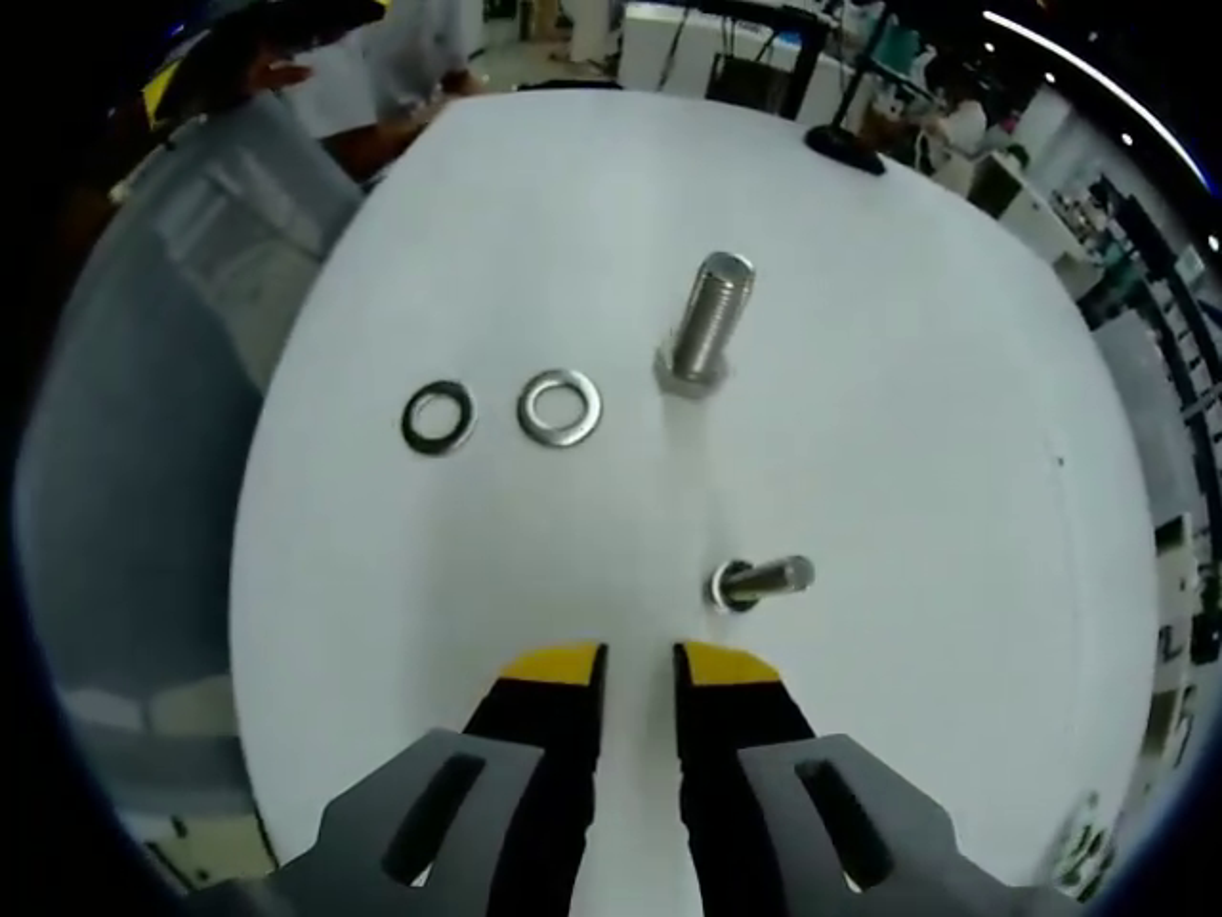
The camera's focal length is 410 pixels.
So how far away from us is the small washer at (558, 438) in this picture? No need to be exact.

0.16m

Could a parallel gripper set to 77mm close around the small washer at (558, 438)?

yep

